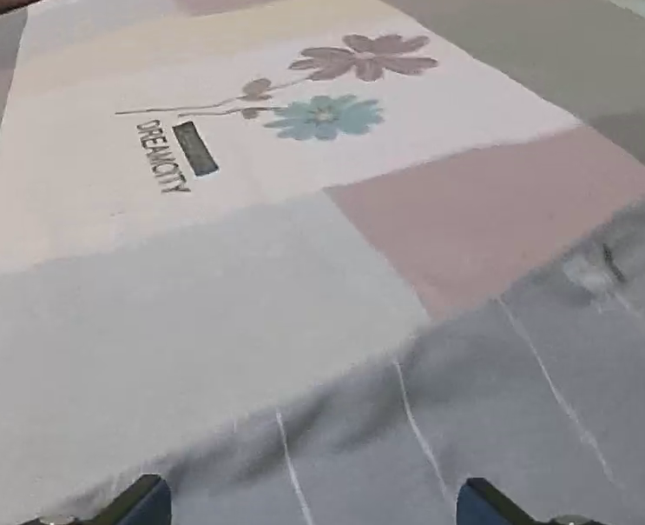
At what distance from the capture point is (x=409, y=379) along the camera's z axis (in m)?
0.206

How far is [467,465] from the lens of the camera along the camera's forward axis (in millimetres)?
180

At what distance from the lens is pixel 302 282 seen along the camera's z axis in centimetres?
26.0

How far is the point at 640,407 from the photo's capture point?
19.0 centimetres

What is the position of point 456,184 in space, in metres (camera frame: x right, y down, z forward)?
(0.066, -0.039, 0.314)

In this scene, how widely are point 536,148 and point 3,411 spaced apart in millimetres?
291

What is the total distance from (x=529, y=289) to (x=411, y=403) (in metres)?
0.071

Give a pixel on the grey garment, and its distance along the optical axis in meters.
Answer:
(493, 445), 0.184 meters

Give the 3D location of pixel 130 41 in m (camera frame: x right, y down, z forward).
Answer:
(-0.174, -0.207, 0.555)

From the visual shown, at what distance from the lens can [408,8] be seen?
56.6cm

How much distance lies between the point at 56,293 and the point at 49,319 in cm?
1.7

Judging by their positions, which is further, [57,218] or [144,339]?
[57,218]

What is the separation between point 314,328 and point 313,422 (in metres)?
0.048

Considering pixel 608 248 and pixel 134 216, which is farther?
pixel 134 216

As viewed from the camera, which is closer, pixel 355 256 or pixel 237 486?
pixel 237 486

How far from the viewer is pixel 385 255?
270mm

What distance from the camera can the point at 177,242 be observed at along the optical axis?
0.945ft

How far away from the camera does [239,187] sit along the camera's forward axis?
324 mm
